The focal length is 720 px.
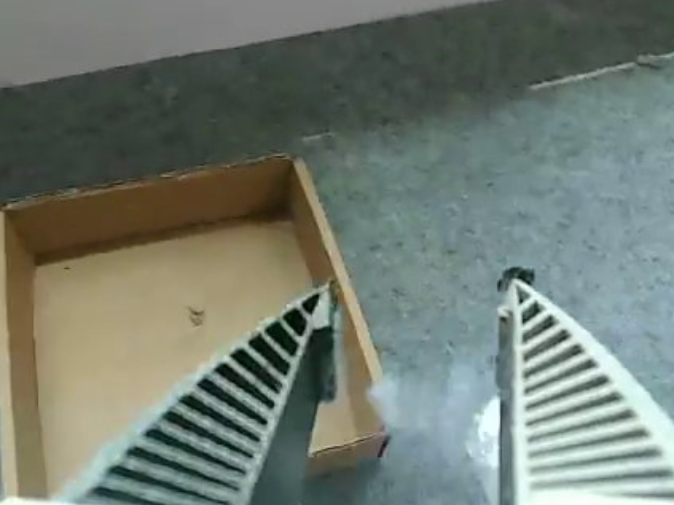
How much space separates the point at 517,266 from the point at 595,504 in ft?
1.098

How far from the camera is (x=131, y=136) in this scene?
441 millimetres

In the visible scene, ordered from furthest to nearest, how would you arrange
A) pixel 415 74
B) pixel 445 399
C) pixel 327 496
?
pixel 415 74
pixel 445 399
pixel 327 496

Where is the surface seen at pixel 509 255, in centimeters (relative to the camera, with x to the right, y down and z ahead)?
(9.9, 0.2, 41.0)

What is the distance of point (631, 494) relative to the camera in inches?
3.22

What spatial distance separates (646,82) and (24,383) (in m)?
0.439

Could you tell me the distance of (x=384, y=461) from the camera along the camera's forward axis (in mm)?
339

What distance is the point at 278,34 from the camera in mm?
499

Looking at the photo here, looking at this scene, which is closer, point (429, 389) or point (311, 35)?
point (429, 389)

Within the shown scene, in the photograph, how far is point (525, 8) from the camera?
0.544m

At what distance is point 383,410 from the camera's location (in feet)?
1.049

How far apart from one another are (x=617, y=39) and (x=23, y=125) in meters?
0.422

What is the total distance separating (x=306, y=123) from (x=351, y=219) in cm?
8.1

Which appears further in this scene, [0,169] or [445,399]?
[0,169]

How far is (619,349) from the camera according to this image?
1.249ft

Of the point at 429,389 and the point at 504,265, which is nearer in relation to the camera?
the point at 429,389

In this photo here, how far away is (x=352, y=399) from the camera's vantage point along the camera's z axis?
1.127 ft

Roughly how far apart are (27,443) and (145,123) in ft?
0.693

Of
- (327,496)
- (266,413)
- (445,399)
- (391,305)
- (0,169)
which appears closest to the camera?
(266,413)

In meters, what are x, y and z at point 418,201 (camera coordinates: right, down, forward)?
(0.049, -0.031, 0.429)

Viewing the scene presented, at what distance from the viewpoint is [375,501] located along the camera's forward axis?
12.95 inches

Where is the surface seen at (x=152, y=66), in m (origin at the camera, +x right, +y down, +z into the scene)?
(-0.123, -0.125, 0.477)

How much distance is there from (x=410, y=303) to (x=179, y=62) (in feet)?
0.763
